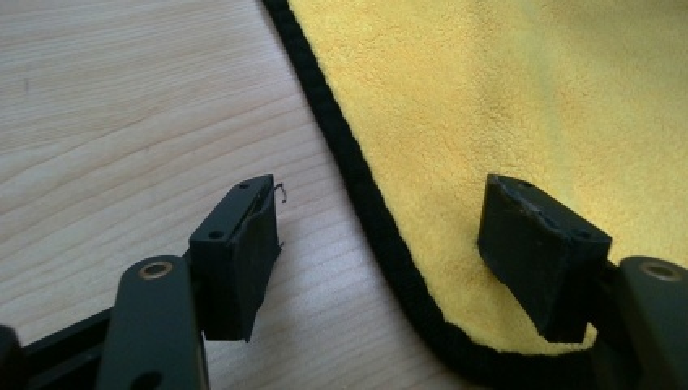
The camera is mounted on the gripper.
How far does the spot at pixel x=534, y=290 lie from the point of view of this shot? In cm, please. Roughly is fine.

About 7 centimeters.

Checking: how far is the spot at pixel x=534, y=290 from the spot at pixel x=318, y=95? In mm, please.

approx 99 millimeters

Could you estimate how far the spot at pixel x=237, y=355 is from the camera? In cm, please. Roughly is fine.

It's about 9 centimeters away.

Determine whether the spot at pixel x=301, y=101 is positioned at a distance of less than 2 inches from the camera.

no

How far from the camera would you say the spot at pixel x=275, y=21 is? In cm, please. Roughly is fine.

Its depth is about 16 centimeters.

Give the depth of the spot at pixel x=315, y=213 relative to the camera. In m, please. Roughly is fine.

0.11 meters or so.

